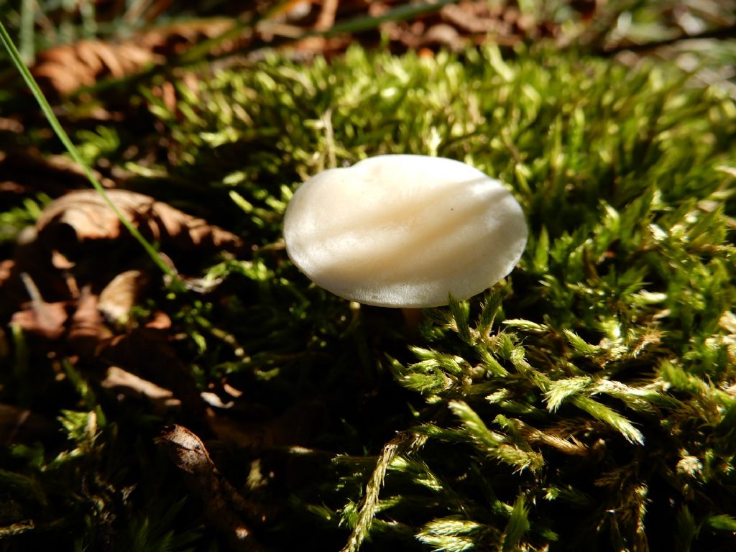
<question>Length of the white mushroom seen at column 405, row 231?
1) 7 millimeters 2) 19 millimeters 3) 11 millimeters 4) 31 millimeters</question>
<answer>4) 31 millimeters</answer>
